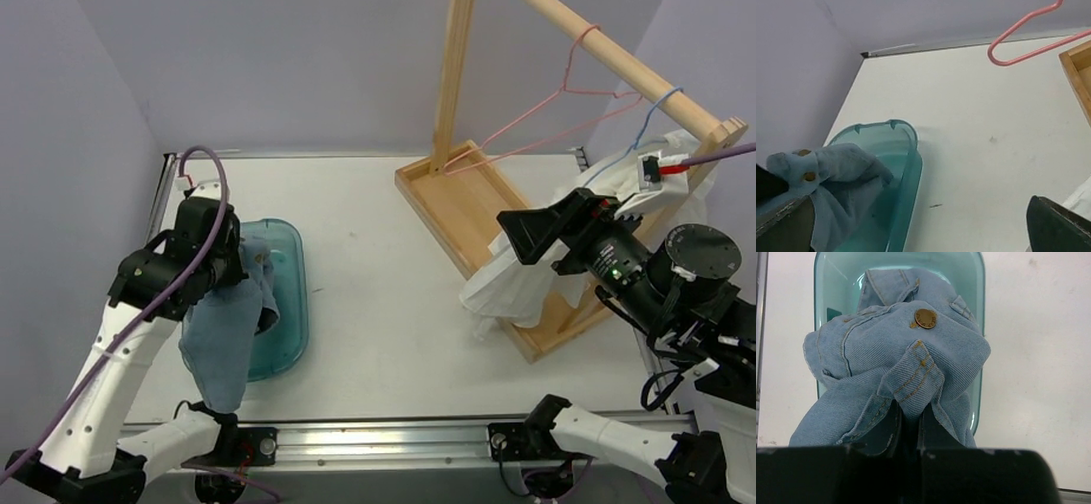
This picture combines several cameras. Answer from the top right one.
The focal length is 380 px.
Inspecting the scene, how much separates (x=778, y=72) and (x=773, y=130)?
0.146 m

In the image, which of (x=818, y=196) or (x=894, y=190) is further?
(x=894, y=190)

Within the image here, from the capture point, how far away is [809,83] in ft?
3.410

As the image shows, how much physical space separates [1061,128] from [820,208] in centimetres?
44.2

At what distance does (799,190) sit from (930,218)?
10.40 inches

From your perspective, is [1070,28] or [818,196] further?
[1070,28]

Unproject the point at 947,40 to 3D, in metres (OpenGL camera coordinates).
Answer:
(0.062, 0.220, -1.002)

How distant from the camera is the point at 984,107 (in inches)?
31.68

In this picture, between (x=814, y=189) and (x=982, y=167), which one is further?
(x=982, y=167)

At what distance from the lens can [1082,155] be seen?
25.11 inches

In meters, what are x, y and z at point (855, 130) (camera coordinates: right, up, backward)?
(-0.153, -0.010, -0.848)

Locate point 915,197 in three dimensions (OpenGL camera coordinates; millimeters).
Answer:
(-16, -145, -759)

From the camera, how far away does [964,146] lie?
0.772 m

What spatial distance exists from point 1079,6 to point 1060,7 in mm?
36

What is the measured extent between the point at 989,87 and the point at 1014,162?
0.202 m

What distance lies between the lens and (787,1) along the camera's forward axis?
98.0 cm

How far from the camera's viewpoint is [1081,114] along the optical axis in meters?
0.683

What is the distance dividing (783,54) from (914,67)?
0.337 meters

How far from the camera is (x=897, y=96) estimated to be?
96.7 cm

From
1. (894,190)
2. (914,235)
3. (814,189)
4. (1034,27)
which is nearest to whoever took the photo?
(814,189)

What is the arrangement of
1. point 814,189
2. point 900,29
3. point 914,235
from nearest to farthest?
point 814,189
point 914,235
point 900,29

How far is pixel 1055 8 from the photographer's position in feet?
2.570

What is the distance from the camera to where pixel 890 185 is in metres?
0.802
